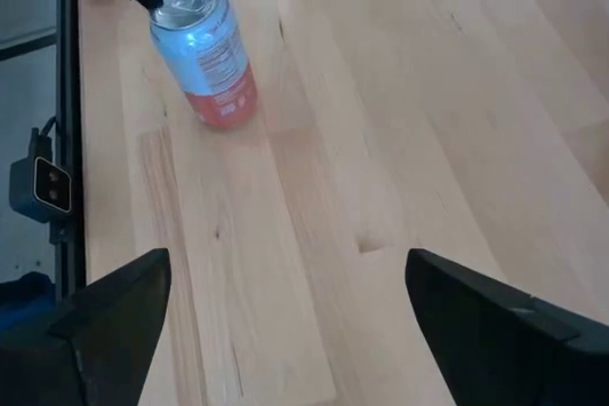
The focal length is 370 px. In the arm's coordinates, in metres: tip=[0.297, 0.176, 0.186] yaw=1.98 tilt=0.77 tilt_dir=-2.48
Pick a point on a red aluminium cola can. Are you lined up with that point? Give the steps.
Red aluminium cola can: pixel (194, 28)
Where the gripper would land, going straight down: (331, 323)
Offset right in the picture ≈ -0.072 m
Offset up in the picture ≈ 0.185 m
Picture right, in the arm's axes = (cos(yaw), sin(yaw)) = (cos(1.98), sin(1.98)) = (-0.398, 0.917)
Picture up, in the arm's axes = (-sin(yaw), cos(yaw)) = (-0.917, -0.398)
Move = offset right · picture right + offset up · picture up = -0.072 · (-0.398, 0.917) + 0.185 · (-0.917, -0.398) = (-0.141, -0.140) m
New position = tip + move = (0.297, 0.176) + (-0.141, -0.140) = (0.156, 0.036) m
Length of the move = √((-0.141)² + (-0.140)²) = 0.199 m
Lined up (within 0.02 m)? 0.199 ≥ 0.02, so no
